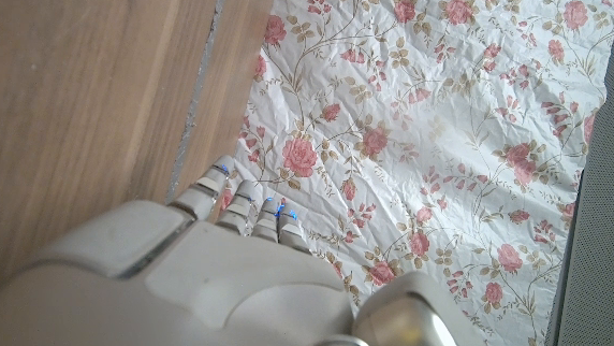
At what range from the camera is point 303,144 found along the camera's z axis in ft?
1.761

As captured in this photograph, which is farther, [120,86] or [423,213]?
[423,213]

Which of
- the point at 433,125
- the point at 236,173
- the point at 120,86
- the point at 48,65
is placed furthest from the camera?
the point at 433,125

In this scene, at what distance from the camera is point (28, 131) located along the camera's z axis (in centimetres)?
10.1

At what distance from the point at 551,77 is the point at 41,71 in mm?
843

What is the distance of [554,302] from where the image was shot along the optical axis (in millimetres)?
590

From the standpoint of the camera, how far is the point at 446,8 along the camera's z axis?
553mm

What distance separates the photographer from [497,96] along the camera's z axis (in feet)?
1.878

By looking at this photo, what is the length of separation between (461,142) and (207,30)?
568 mm

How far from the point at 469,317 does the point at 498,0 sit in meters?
0.672

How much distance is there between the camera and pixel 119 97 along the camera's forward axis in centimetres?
14.9

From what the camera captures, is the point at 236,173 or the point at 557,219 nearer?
the point at 236,173

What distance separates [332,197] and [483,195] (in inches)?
14.18

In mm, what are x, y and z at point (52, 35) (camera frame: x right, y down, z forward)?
(-112, -55, 103)

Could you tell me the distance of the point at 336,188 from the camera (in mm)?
536

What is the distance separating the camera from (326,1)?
54.4 centimetres

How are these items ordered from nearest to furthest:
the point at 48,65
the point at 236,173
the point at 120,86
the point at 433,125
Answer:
1. the point at 48,65
2. the point at 120,86
3. the point at 236,173
4. the point at 433,125

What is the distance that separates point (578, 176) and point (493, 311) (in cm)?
36.1

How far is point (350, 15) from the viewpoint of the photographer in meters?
0.546

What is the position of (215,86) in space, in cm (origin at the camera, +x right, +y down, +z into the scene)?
(-11.9, -10.2, 30.9)

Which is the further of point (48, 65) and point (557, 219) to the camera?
point (557, 219)

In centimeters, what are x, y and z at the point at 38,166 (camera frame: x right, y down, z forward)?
(-12.5, -0.3, 10.8)

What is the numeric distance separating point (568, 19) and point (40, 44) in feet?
3.038
